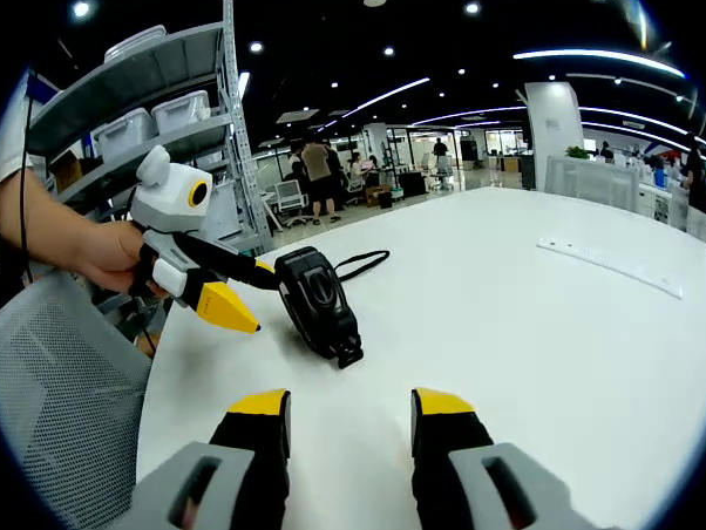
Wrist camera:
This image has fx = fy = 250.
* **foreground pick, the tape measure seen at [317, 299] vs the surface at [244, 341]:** the tape measure seen at [317, 299]
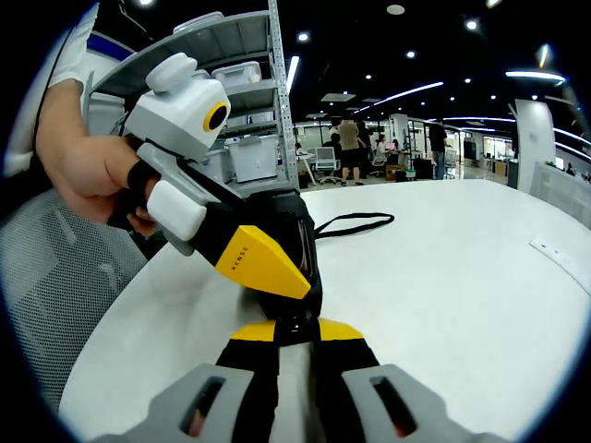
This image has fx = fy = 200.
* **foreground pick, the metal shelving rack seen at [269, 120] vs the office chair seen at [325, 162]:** the metal shelving rack
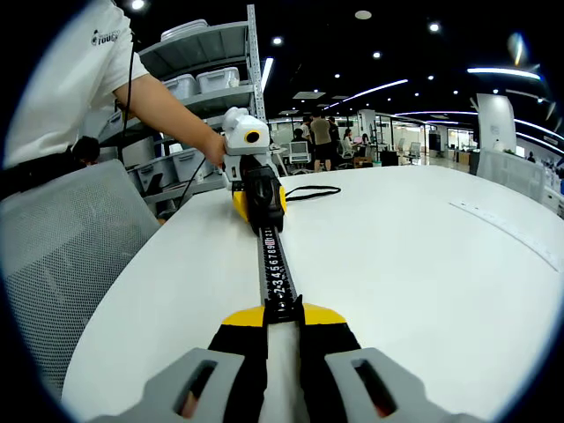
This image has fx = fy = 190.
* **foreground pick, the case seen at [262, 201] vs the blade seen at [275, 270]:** the blade
